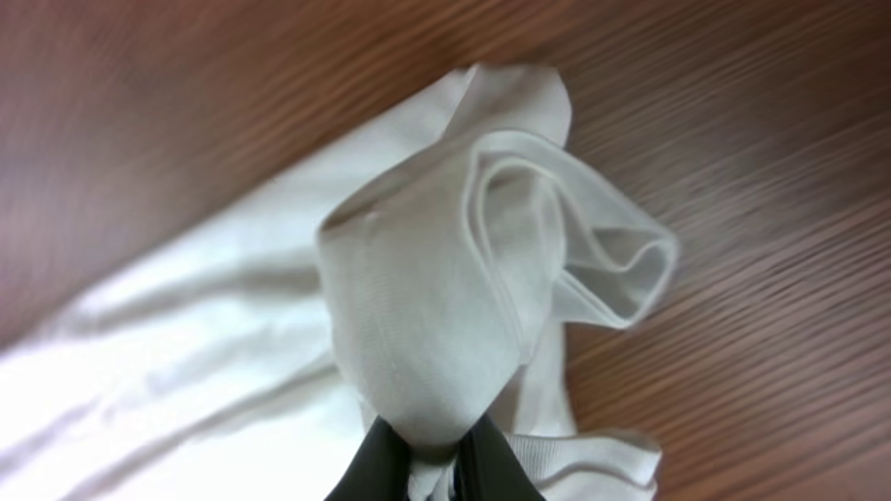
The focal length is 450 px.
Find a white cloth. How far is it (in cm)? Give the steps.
Pixel: (177, 397)
Edges: (103, 283), (664, 283)
Size in pixels = 664 - 103 = 561 px
Actual size ≈ 21.1 cm
Distance from the camera = focal length × actual size / size in pixels = 450 × 21.1 / 561 = 16.9 cm
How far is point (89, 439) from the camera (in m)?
0.190
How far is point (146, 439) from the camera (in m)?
0.192
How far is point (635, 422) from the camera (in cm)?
20.7
